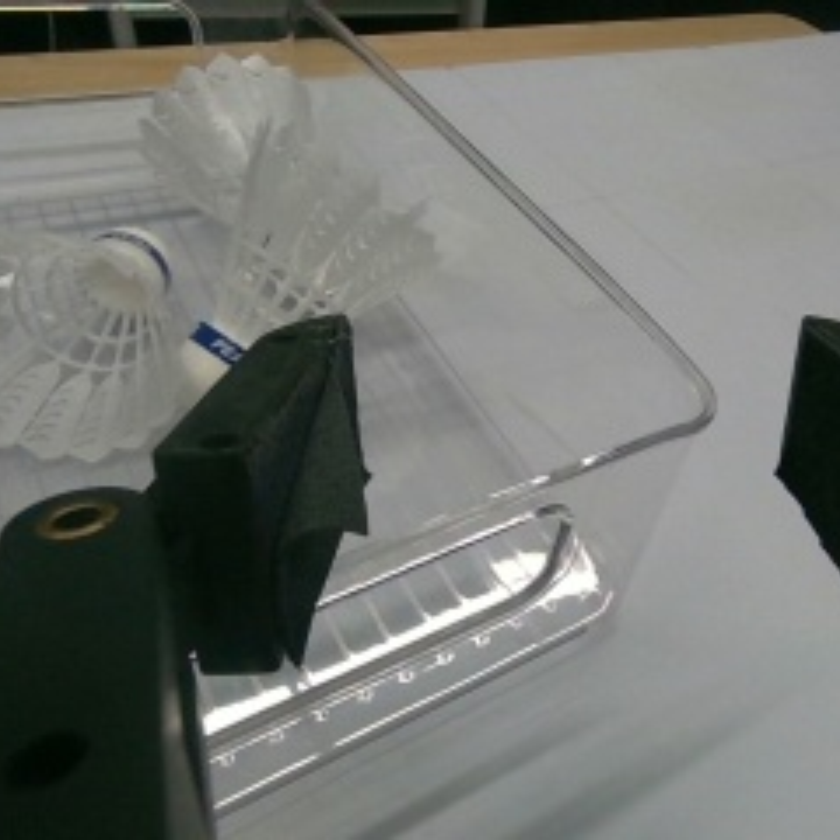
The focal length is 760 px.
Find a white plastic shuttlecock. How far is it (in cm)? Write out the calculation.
Position in the image: (204, 124)
Edge pixels: (168, 186), (276, 67)
Size in pixels = √((276 - 168)² + (186 - 67)²) = 161 px
Actual size ≈ 5.6 cm
Distance = focal length × actual size / size in pixels = 760 × 5.6 / 161 = 26.4 cm
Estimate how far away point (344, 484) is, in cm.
10.2
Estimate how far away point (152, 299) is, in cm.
23.2
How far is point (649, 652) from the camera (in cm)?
19.7
